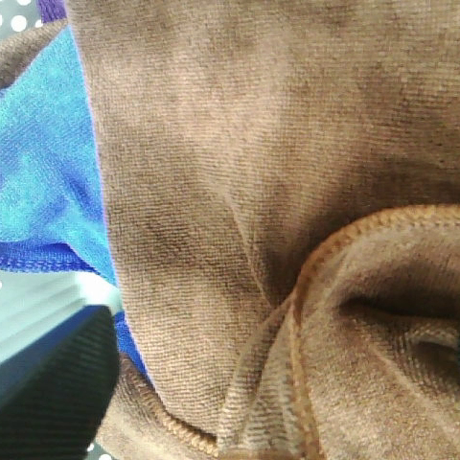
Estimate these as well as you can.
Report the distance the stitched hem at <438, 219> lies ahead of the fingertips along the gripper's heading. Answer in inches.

The remaining forward travel before the fingers are even with the stitched hem at <438, 219> is 0.4 in.

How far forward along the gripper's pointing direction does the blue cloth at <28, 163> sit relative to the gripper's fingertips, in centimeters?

Ignoring sideways offset, the blue cloth at <28, 163> is ahead of the fingertips along the gripper's pointing direction by 7.1 cm.

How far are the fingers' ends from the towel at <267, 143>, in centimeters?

The gap between the jaw tips and the towel at <267, 143> is about 5.5 cm.

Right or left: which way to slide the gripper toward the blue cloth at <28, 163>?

To center on the blue cloth at <28, 163>, the arm must translate left.

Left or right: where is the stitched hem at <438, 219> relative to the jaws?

Compared with the jaws, the stitched hem at <438, 219> is off to the right.

